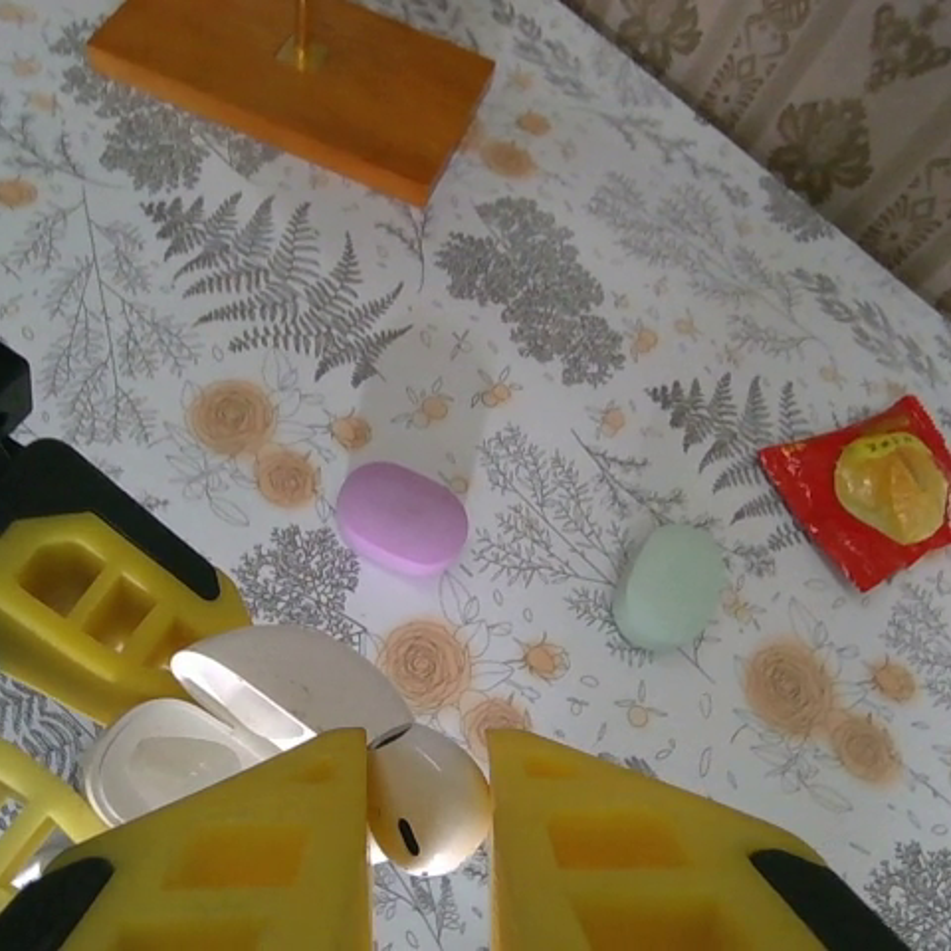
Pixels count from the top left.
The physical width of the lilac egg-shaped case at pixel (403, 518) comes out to 6 cm.
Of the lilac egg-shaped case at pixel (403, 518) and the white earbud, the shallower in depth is the white earbud.
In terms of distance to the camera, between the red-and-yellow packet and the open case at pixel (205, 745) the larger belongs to the red-and-yellow packet.
